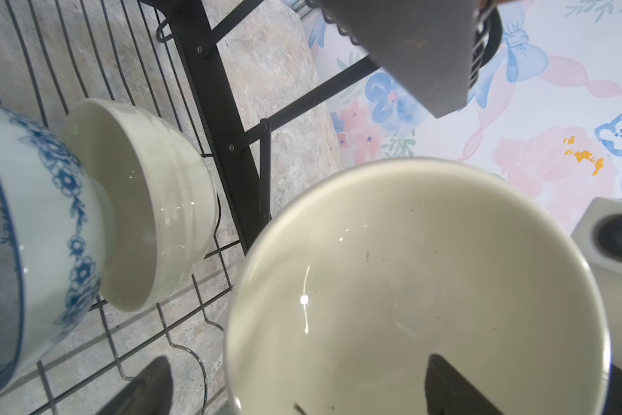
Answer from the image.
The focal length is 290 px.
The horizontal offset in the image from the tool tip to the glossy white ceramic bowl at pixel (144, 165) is 7.1 centimetres left.
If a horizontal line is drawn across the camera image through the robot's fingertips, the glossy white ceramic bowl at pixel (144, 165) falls above it.
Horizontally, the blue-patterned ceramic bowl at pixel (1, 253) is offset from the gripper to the left.
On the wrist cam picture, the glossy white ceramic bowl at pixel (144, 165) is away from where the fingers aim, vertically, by 4.3 centimetres up.
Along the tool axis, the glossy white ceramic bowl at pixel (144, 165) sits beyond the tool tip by 6.8 centimetres.
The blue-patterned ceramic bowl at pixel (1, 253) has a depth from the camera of 15.9 centimetres.
